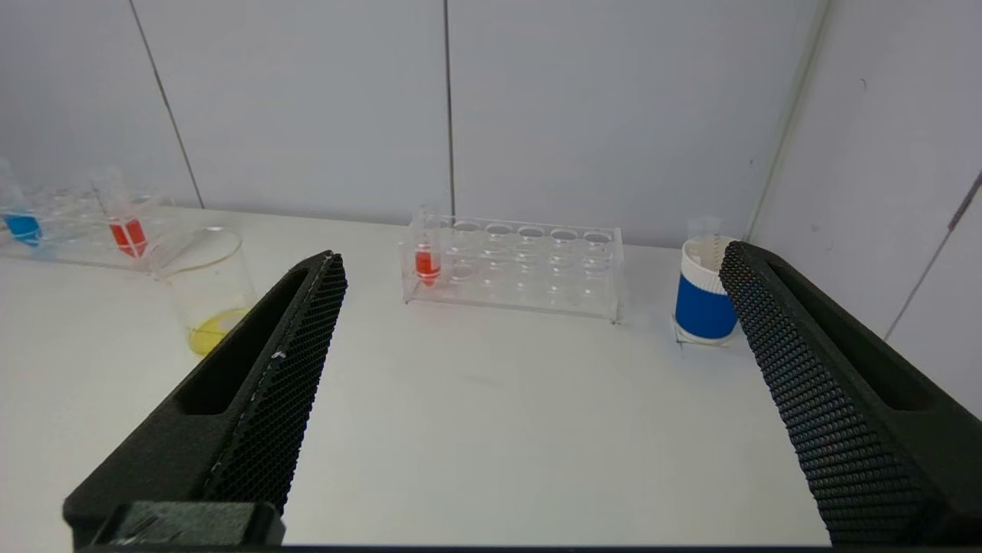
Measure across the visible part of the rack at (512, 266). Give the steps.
Actual size ≈ 25.4 cm
Edge pixels: (400, 253), (622, 275)
Apparent size = √((622 − 400)² + (275 − 253)²) = 223 px
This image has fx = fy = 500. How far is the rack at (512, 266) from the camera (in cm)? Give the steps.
Depth = focal length × actual size ÷ apparent size = 500 × 25.4 ÷ 223 = 57.0 cm
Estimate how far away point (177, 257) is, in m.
0.642
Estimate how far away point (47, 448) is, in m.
0.399
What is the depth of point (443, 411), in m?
0.433
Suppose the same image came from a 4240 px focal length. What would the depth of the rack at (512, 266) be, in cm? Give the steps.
Depth = focal length × actual size ÷ apparent size = 4240 × 25.4 ÷ 223 = 482.9 cm
